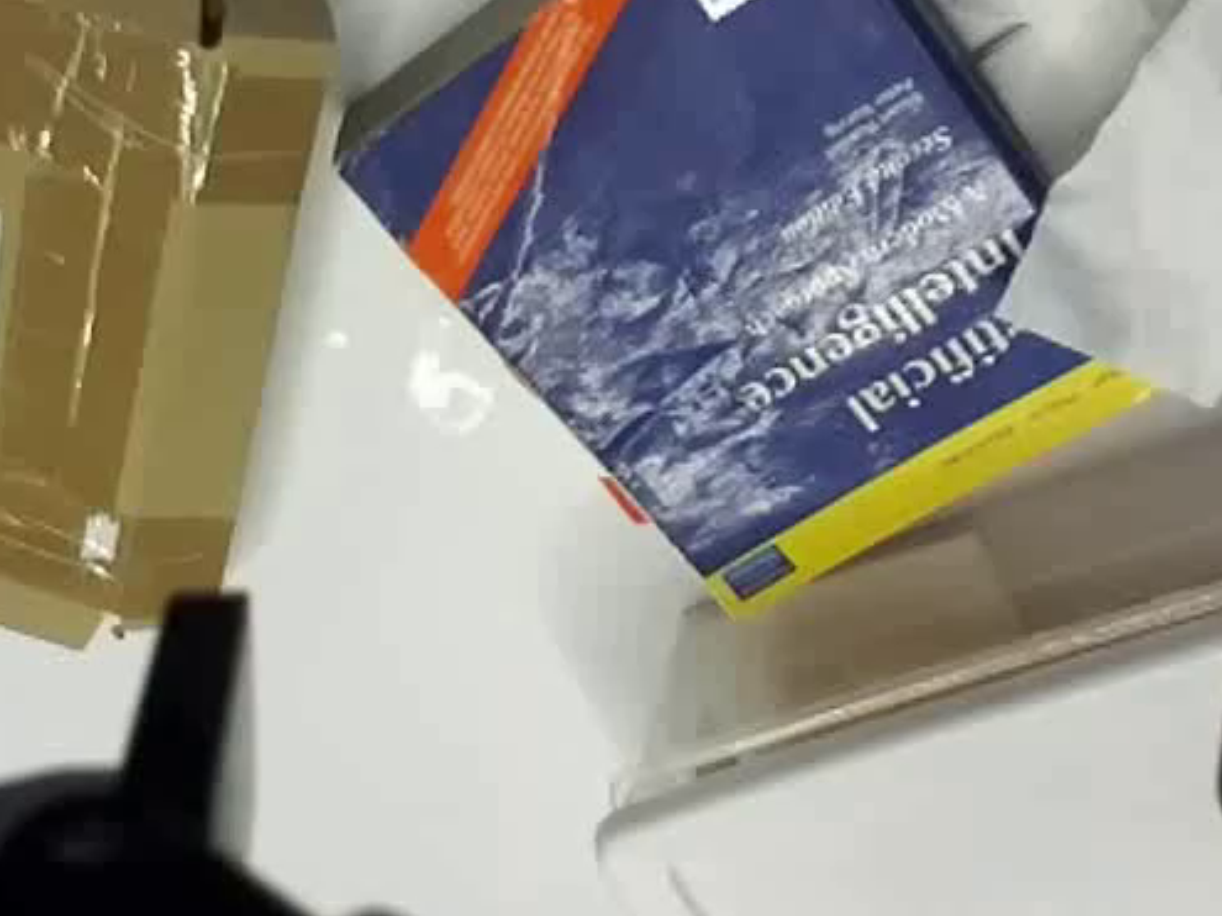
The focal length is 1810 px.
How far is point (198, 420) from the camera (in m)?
0.664
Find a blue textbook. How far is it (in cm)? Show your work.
Location: (692, 159)
Endpoints: (540, 394), (976, 82)
Size in the image = sqrt((976 - 540)^2 + (394 - 82)^2) = 536 px
Physical size ≈ 17.9 cm
Depth = focal length * physical size / size in the image = 1810 * 17.9 / 536 = 60.4 cm
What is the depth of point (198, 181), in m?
0.607
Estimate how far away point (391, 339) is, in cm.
70.0
